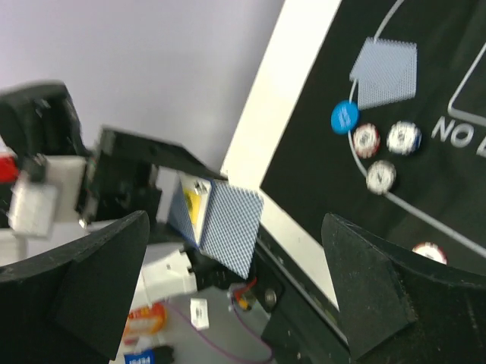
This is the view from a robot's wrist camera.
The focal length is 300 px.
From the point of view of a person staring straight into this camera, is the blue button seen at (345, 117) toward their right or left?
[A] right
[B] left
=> B
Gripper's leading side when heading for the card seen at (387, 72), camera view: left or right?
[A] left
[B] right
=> B
